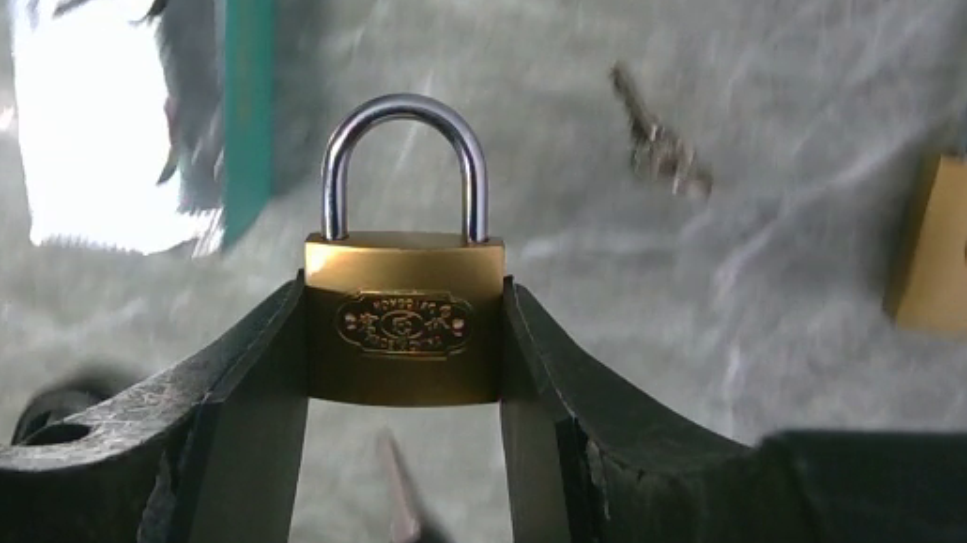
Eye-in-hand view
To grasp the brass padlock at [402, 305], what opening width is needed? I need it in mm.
Just about 35 mm.
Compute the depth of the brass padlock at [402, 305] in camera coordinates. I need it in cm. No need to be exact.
Somewhere near 13 cm.
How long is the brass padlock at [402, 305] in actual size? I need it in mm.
I'd guess 58 mm.
